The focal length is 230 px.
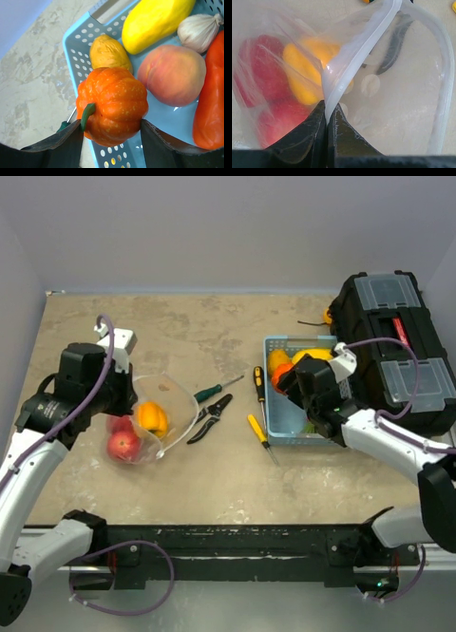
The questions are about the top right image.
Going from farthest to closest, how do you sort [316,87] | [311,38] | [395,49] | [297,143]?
[395,49], [311,38], [316,87], [297,143]

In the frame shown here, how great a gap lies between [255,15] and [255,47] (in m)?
0.050

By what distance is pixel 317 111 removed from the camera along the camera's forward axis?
0.396ft

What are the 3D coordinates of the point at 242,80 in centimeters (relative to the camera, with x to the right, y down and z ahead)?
(-14.8, -0.5, 33.8)

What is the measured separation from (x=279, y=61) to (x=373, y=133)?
0.182m

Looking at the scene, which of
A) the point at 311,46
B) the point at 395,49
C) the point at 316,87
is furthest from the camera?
the point at 395,49

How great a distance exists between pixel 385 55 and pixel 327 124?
265 mm

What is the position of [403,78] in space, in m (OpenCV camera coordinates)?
(0.093, -0.009, 0.371)

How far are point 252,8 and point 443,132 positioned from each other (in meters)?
0.357

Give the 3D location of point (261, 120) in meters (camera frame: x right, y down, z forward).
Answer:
(-0.118, 0.051, 0.338)

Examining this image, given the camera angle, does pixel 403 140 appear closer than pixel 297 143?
No

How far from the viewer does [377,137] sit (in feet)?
1.224

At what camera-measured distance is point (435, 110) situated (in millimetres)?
383

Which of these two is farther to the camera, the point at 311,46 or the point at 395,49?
the point at 395,49

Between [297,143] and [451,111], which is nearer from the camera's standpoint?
[297,143]

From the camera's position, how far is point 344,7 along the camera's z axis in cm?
35.5

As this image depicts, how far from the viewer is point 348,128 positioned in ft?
0.322

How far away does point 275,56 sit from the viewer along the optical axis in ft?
1.025

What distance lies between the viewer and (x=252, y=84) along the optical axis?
333 mm

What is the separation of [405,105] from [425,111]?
0.036 meters

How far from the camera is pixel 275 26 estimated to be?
33.9 cm

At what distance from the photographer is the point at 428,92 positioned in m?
0.379

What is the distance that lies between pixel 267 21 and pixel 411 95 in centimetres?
24.8
